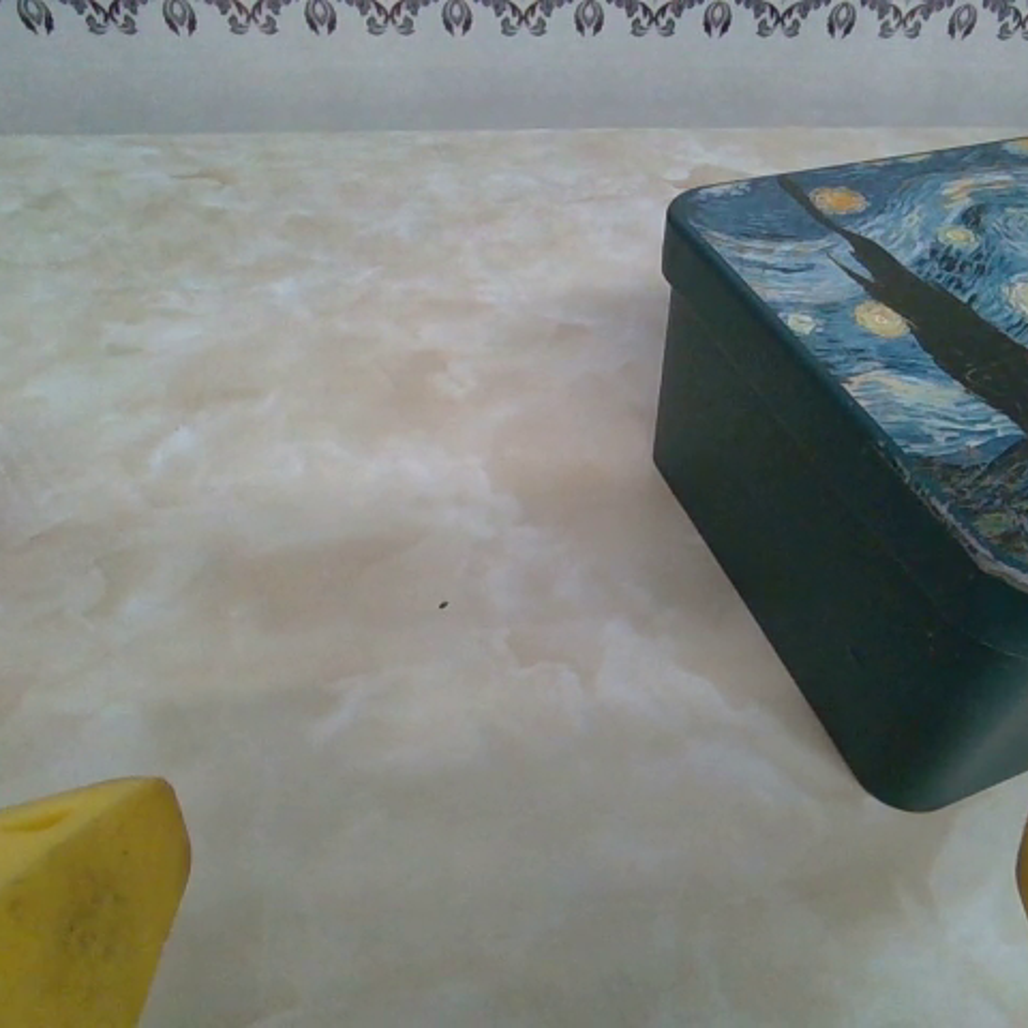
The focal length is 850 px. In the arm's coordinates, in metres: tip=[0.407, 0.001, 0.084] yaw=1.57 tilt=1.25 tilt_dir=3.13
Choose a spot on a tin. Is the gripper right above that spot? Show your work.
Tin: at (954, 429)
Spot straight below the gripper: (579, 1017)
Error right in the image ~ 0.058 m
Error up in the image ~ 0.068 m
Image right, in the arm's axes = (cos(yaw), sin(yaw)) = (cos(1.57), sin(1.57)) = (0.001, 1.000)
Image up, in the arm's axes = (-sin(yaw), cos(yaw)) = (-1.000, 0.001)
Move = error right * image right + error up * image up = 0.058 * (0.001, 1.000) + 0.068 * (-1.000, 0.001) = (-0.068, 0.058) m
Goal = tip + move = (0.407, 0.001) + (-0.068, 0.058) = (0.339, 0.059) m
Length of the move = sqrt((-0.068)**2 + 0.058**2) = 0.089 m
Lined up (within 0.02 m)? 0.089 >= 0.02, so no
